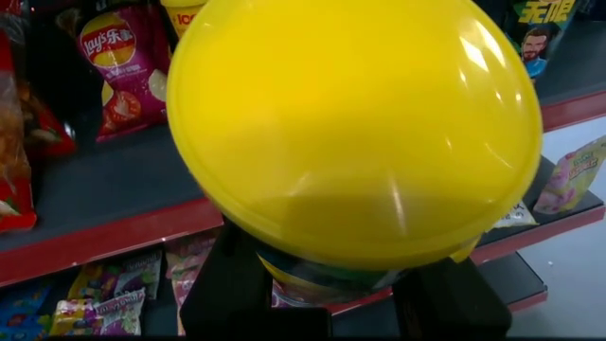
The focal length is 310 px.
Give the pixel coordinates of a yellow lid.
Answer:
(350, 133)

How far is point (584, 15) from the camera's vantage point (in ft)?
1.943

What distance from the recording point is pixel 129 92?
0.435 m

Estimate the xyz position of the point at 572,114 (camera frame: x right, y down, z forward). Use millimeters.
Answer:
(374, -88, 425)

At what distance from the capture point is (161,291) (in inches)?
28.19

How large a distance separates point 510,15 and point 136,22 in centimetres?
50.4

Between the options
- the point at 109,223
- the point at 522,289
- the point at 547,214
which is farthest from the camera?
the point at 522,289

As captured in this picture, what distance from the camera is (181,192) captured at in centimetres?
36.5

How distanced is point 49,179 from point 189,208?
22.6cm

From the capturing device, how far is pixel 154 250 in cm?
78.4

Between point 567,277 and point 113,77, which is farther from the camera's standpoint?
point 567,277

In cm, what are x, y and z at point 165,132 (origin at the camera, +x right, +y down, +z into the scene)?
(-21.1, -6.8, 46.6)

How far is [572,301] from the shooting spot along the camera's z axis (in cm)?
119.6

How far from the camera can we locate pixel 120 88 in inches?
16.96

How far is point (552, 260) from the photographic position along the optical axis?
1310 millimetres

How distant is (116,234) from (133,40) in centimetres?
27.4

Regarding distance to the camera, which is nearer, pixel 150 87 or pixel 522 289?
pixel 150 87

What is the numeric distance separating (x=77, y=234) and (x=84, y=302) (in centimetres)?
48.6
